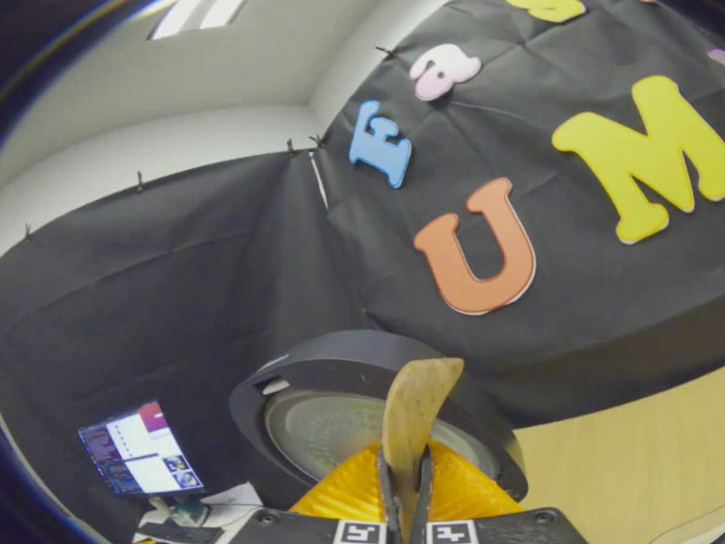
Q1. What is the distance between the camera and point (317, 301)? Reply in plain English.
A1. Point (317, 301) sits about 1092 mm away.

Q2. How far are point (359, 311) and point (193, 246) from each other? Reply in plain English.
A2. Best guess: 679 mm.

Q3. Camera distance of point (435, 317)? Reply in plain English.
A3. I'd say 890 mm.

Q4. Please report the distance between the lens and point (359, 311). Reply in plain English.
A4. 1127 mm from the camera.

